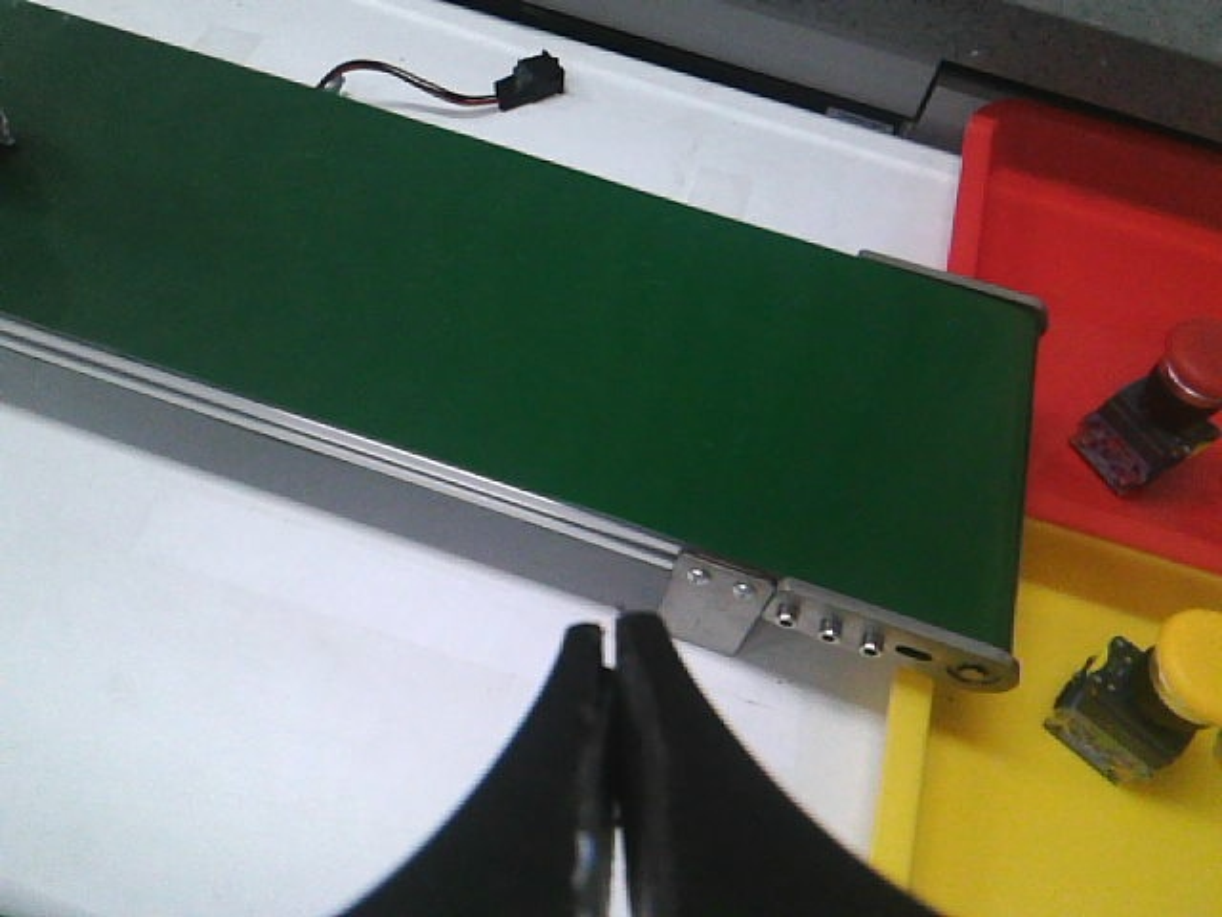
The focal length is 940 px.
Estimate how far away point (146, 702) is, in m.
0.335
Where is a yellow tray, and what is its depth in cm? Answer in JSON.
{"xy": [999, 822], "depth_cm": 33.9}
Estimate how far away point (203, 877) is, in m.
0.308
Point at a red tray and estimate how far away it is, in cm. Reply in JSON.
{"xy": [1089, 214], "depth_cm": 51.1}
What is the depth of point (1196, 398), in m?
0.364
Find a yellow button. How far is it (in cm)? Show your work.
Pixel: (1190, 639)
Edge pixels: (1187, 612), (1187, 719)
Size in the image = 719 − 612 = 107 px
Real size ≈ 3.3 cm
Depth = focal length × real size / size in the image = 940 × 3.3 / 107 = 29.0 cm
